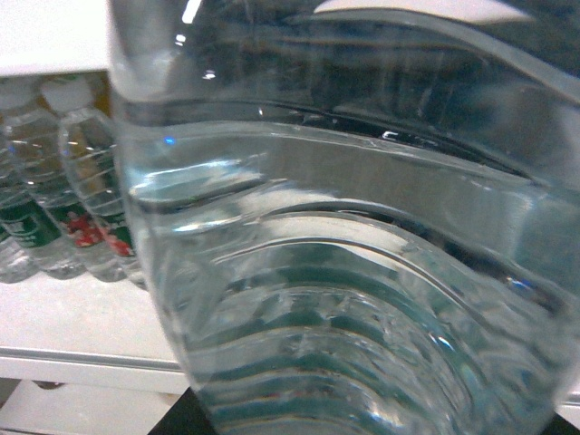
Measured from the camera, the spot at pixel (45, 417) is 23.8 in away.
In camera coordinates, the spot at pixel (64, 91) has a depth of 10.6 in.
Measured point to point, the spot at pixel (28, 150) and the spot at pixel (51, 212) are 2.4 in apart.
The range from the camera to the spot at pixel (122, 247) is 13.7 in.
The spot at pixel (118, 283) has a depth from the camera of 16.6 in.
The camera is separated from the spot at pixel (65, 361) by 14.3 in.
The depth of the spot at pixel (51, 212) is 13.6 in.
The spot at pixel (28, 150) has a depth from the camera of 12.3 in.
